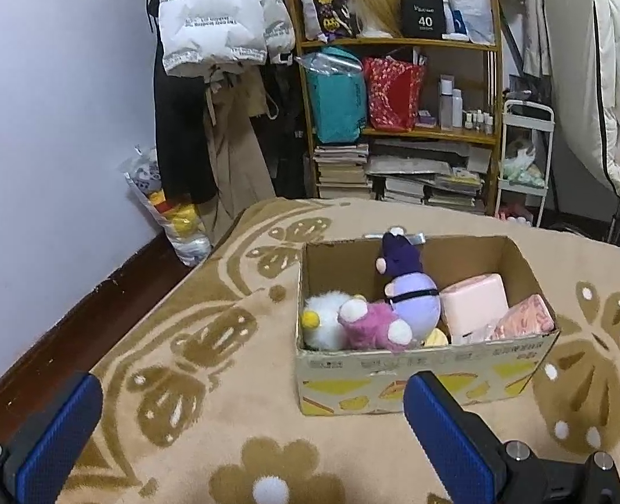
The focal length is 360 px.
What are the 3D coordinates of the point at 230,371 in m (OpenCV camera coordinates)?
(-0.088, 0.135, 0.383)

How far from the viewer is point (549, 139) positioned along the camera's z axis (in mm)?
980

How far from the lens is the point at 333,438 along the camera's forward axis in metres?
0.313

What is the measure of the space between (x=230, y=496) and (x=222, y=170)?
1.125 m

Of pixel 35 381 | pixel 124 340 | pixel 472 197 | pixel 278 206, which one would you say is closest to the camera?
pixel 124 340

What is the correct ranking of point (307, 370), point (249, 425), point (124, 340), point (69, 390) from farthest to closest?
point (124, 340)
point (249, 425)
point (307, 370)
point (69, 390)

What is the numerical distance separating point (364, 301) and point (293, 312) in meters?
0.184

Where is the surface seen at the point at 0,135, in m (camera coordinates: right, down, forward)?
(-0.852, -0.355, 0.691)

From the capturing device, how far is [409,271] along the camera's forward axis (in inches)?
13.29

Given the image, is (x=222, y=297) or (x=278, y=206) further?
(x=278, y=206)

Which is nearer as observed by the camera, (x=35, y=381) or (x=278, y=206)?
(x=278, y=206)

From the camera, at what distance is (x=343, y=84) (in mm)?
1075

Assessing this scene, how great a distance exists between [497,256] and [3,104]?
3.921 ft

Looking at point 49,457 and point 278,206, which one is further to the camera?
point 278,206

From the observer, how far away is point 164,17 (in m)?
0.761

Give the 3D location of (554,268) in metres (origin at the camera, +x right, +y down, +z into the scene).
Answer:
(0.415, 0.020, 0.499)

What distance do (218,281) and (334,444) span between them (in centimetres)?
32.5

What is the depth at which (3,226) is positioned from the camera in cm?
75.4

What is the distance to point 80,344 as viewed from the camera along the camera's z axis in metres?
1.037

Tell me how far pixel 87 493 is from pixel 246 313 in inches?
11.77

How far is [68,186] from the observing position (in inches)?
37.63

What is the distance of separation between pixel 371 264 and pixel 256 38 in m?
0.782

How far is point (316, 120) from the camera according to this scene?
3.916ft
